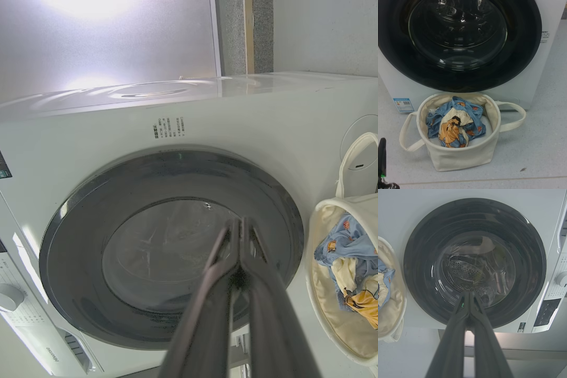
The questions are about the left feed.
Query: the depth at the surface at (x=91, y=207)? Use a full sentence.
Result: Seen from the camera, the surface at (x=91, y=207) lies at a depth of 17.3 inches.
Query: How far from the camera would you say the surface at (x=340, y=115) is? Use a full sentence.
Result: The surface at (x=340, y=115) lies at roughly 16.6 inches from the camera.
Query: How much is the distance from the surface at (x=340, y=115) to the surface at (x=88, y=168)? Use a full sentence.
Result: The distance separating the surface at (x=340, y=115) and the surface at (x=88, y=168) is roughly 17.1 inches.
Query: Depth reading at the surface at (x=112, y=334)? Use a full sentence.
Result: The distance from the camera to the surface at (x=112, y=334) comes out to 22.4 inches.
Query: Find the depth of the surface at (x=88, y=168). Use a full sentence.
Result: In this image, the depth of the surface at (x=88, y=168) is roughly 17.5 inches.
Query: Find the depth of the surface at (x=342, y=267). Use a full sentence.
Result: The camera sees the surface at (x=342, y=267) at a depth of 16.6 inches.
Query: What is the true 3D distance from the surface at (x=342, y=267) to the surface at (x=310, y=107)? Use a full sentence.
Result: As the crow flies, the surface at (x=342, y=267) to the surface at (x=310, y=107) is 11.4 inches.
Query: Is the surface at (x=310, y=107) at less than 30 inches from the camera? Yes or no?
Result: yes
